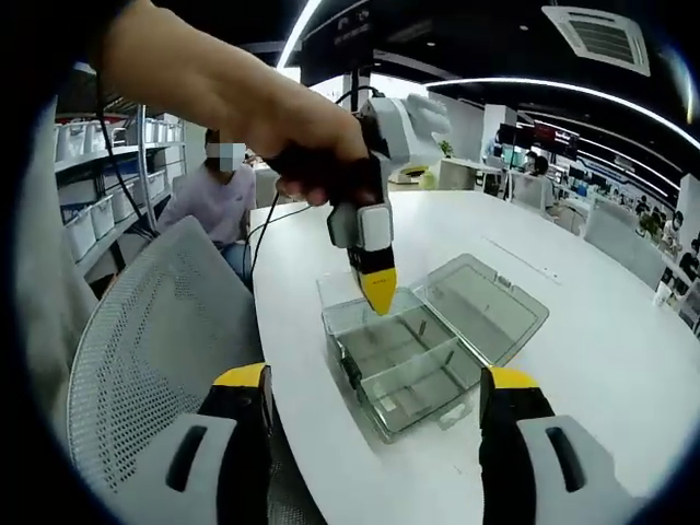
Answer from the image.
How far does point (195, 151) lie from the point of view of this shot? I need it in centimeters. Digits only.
214.3
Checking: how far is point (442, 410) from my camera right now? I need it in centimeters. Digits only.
15.6
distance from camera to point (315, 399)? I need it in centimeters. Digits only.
20.6
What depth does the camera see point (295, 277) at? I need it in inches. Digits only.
15.5
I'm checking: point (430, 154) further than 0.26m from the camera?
nope
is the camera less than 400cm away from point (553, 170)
yep
